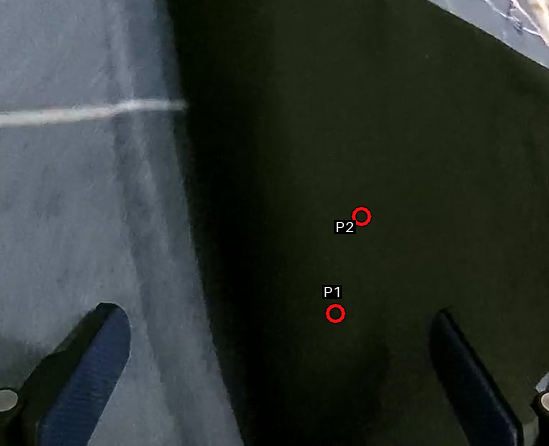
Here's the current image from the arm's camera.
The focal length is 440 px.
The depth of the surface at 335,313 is 12 centimeters.
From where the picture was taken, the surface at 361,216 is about 13 centimeters away.
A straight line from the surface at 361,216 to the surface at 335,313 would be 3 centimeters long.
